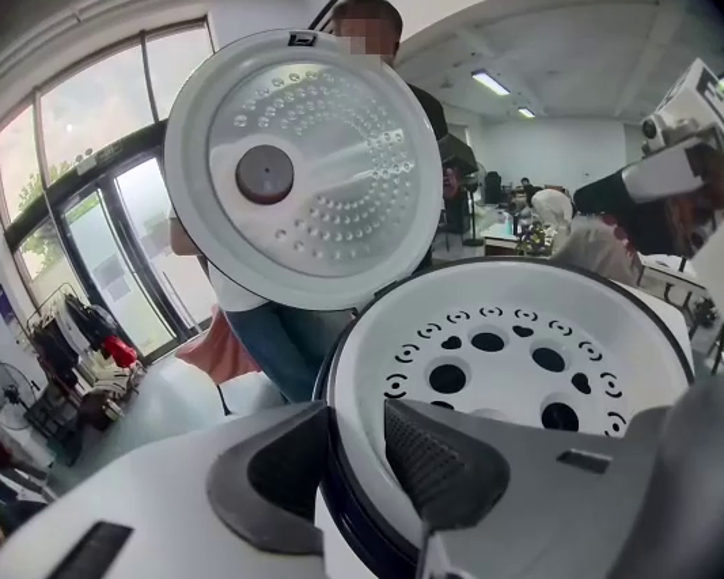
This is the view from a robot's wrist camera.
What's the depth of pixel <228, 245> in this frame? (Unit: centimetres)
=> 12.4 cm
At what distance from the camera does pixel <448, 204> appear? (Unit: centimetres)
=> 388.9 cm
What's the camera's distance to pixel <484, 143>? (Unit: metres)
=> 4.694 m
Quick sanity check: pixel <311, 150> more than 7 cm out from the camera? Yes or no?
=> yes
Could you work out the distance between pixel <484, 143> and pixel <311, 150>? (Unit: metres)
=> 7.021 m
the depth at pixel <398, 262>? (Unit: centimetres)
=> 21.5 cm
